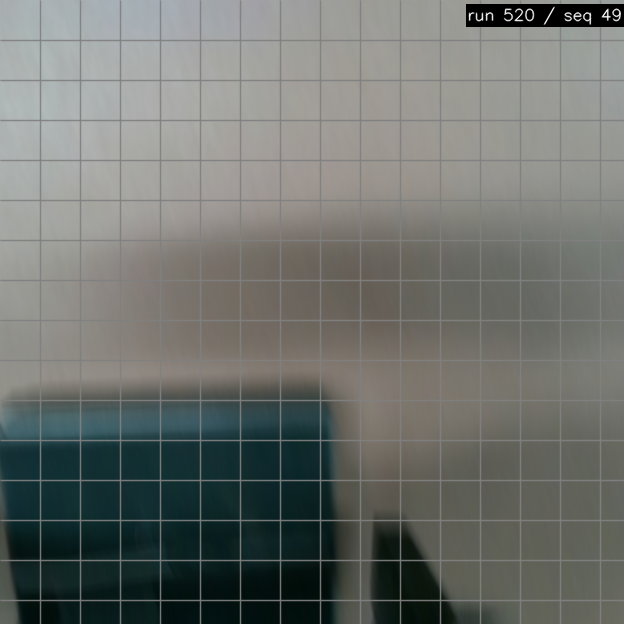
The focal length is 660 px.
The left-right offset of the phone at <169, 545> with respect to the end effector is 0.3 cm to the left.
